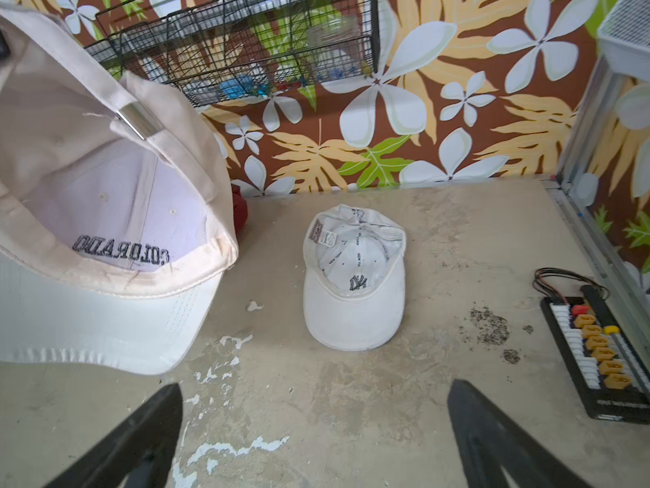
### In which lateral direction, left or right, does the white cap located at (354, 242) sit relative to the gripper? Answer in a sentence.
The lateral correction needed for the white cap located at (354, 242) is to the right.

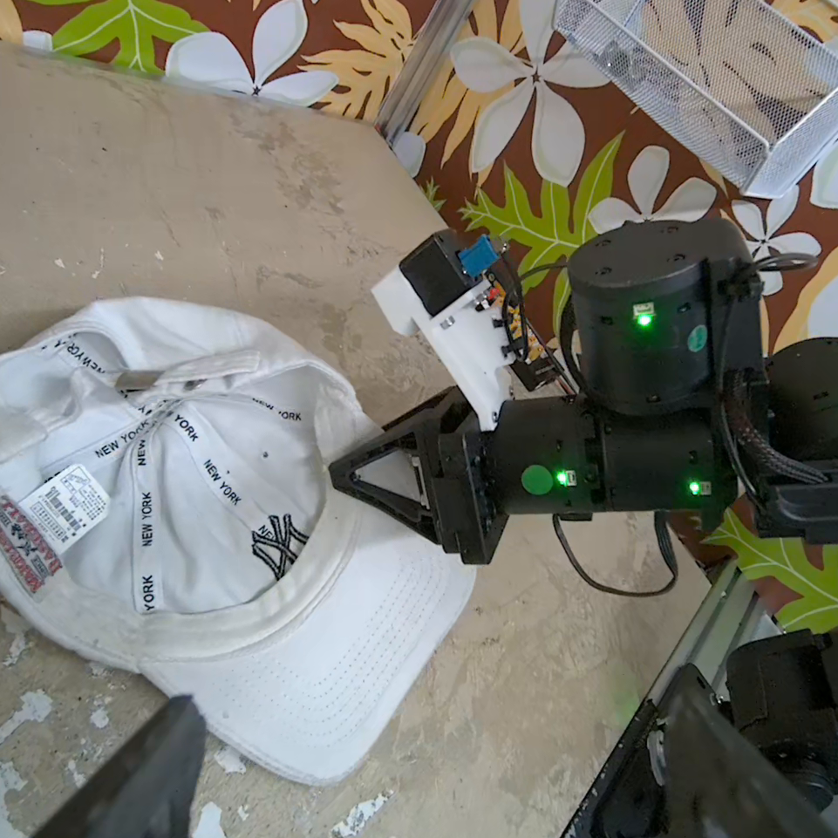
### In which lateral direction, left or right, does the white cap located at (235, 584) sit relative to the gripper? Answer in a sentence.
The lateral correction needed for the white cap located at (235, 584) is to the left.

